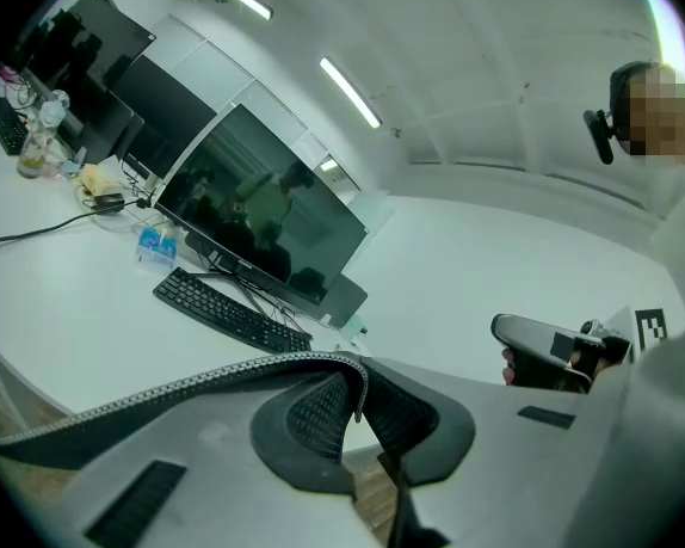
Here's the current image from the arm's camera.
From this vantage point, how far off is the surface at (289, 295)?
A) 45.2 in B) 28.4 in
B
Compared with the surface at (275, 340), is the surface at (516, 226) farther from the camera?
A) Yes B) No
A
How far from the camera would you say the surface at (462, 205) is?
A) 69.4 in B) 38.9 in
A
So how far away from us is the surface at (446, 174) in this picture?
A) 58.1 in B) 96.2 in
B
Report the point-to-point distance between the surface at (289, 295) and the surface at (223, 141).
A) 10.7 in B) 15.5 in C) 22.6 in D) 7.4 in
C
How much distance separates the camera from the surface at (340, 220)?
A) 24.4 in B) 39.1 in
A
